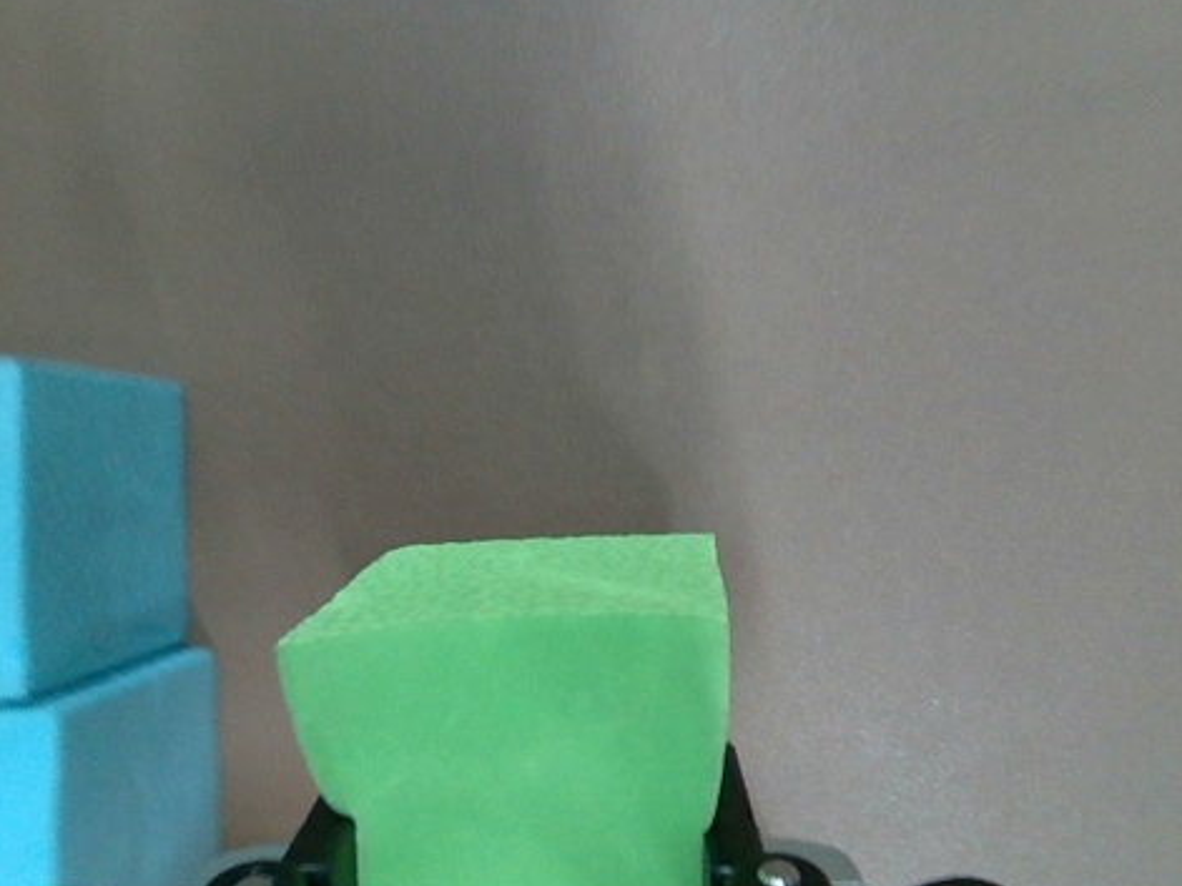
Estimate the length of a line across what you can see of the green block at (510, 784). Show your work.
Actual size ≈ 5.3 cm
Endpoints: (319, 784), (716, 784)
Size in pixels = 716 − 319 = 397 px
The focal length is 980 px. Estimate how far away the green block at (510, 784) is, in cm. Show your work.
Distance from the camera = focal length × actual size ÷ size in pixels = 980 × 5.3 ÷ 397 = 13.1 cm
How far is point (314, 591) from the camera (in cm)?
22.0
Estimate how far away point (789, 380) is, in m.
0.217
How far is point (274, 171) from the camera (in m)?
0.226
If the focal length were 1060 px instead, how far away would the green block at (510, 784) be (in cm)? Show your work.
Distance from the camera = focal length × actual size ÷ size in pixels = 1060 × 5.3 ÷ 397 = 14.2 cm
